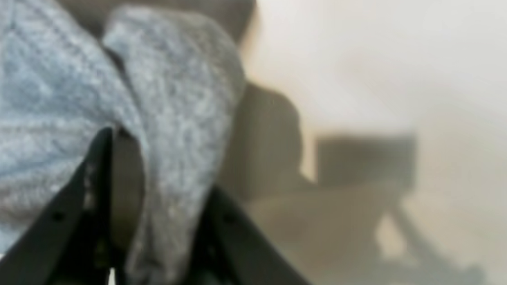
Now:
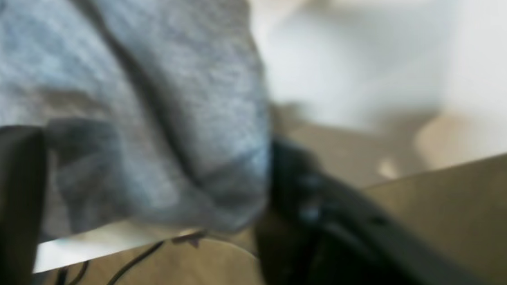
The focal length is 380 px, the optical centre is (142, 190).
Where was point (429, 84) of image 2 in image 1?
out of view
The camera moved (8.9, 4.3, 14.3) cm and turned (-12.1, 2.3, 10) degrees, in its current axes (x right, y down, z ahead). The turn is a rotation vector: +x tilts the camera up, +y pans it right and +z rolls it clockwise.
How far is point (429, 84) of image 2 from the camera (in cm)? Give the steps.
In image 1: out of view, so can't triangulate
Depth: about 9.4 cm
